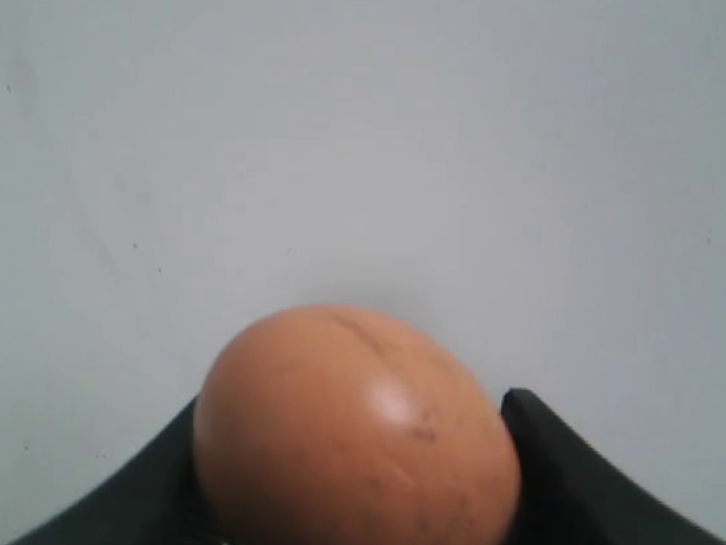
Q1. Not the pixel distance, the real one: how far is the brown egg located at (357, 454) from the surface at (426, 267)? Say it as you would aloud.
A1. twenty-seven centimetres

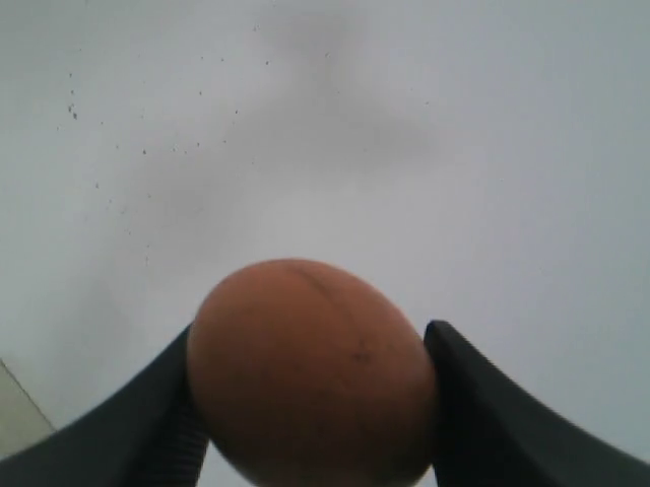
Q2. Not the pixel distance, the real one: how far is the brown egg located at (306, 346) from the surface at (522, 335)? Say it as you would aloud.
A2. thirty centimetres

